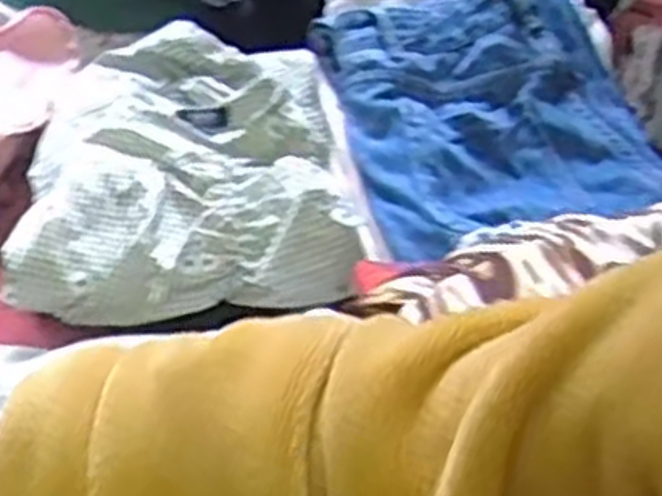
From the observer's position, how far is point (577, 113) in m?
0.927

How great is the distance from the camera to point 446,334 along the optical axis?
316mm

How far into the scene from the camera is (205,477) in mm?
312

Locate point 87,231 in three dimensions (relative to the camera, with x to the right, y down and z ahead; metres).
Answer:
(-0.180, -0.012, 0.793)

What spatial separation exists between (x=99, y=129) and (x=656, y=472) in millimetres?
681

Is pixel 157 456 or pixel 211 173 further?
pixel 211 173

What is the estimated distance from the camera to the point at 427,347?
313 mm

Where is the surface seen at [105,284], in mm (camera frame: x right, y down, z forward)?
(-163, 26, 779)

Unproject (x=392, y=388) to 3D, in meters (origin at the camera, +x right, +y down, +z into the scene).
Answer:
(0.016, 0.038, 0.304)

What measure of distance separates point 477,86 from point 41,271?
1.306 ft

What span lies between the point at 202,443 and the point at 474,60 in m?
0.678

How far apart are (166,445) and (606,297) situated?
13.2 centimetres

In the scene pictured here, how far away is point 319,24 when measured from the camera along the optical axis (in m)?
0.975

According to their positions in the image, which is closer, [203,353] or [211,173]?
[203,353]

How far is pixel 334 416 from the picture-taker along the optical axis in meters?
0.306

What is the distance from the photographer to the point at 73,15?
103.3 cm

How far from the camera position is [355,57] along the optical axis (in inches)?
36.10

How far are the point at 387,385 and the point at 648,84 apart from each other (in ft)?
2.414

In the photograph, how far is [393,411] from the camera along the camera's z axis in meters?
0.301

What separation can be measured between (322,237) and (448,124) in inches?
6.76
